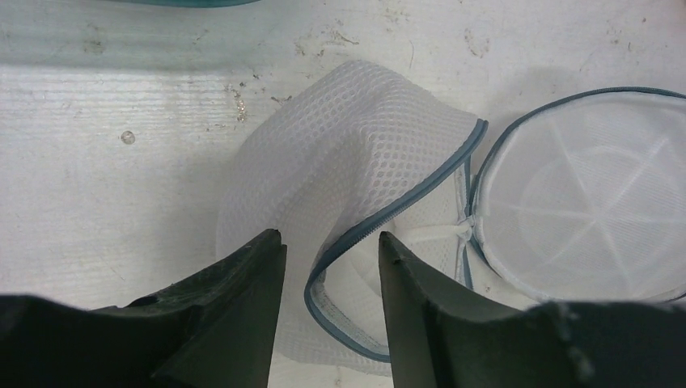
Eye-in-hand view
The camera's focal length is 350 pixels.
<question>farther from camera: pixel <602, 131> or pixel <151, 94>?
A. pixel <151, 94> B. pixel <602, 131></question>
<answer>B. pixel <602, 131></answer>
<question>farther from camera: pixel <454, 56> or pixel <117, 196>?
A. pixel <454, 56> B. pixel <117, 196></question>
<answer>A. pixel <454, 56></answer>
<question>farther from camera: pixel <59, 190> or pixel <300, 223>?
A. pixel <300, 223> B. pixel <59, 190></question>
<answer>B. pixel <59, 190></answer>
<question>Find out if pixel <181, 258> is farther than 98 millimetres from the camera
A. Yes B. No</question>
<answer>A. Yes</answer>
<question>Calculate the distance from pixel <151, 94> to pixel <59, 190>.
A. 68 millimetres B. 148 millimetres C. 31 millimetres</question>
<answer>A. 68 millimetres</answer>
